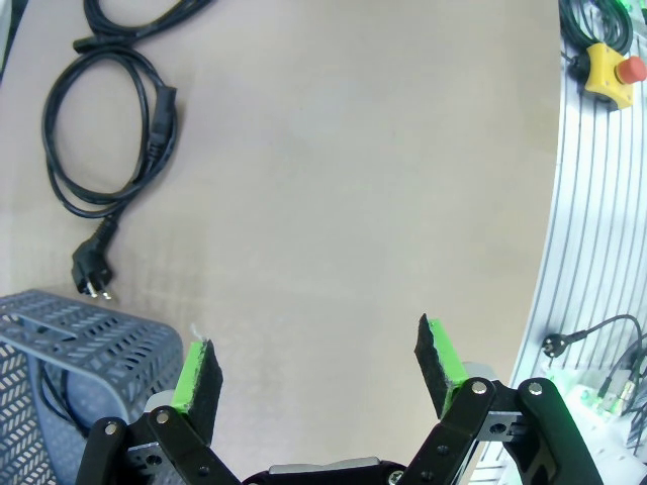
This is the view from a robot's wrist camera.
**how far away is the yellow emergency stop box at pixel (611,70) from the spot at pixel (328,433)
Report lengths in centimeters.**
About 58 cm.

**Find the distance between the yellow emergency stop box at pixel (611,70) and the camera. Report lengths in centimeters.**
Around 35 cm.

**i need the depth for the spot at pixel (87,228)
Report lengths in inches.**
The spot at pixel (87,228) sits about 11 in away.

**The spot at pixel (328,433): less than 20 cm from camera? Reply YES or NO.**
NO

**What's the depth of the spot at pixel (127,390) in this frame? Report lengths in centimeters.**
I'd say 19 cm.

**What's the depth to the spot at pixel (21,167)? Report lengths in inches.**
Its depth is about 11 in.

